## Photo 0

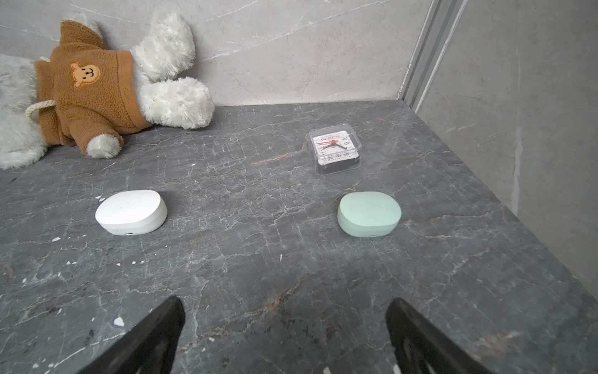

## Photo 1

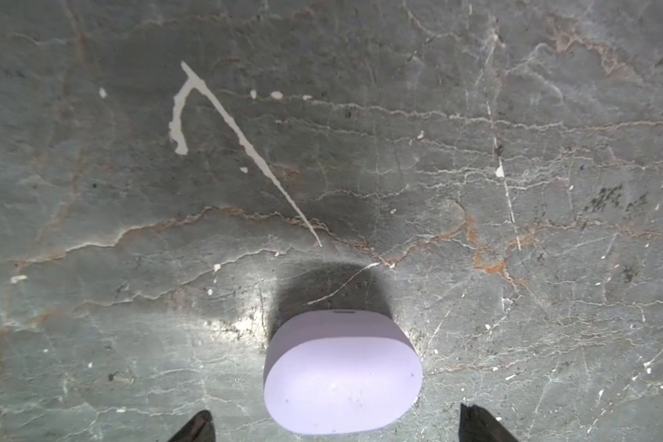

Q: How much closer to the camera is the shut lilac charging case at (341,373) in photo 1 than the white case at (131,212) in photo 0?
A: 0.091 meters
